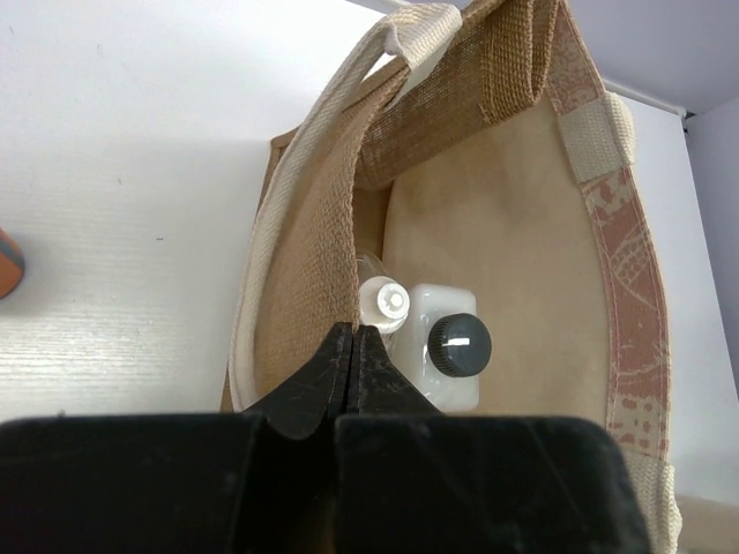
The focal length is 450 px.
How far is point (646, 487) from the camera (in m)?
0.193
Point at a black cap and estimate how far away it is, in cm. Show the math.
Position in the image: (460, 345)
Opposite edges: (428, 345), (491, 345)
Apparent size = 491 − 428 = 63 px
Real size ≈ 3.6 cm
Depth = focal length × real size / apparent size = 450 × 3.6 / 63 = 25.7 cm
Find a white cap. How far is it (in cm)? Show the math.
Position in the image: (383, 297)
Opposite edges: (384, 276), (384, 332)
Apparent size = 332 − 276 = 56 px
Real size ≈ 2.9 cm
Depth = focal length × real size / apparent size = 450 × 2.9 / 56 = 23.3 cm
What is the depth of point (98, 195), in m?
0.344
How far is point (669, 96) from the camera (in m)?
0.746
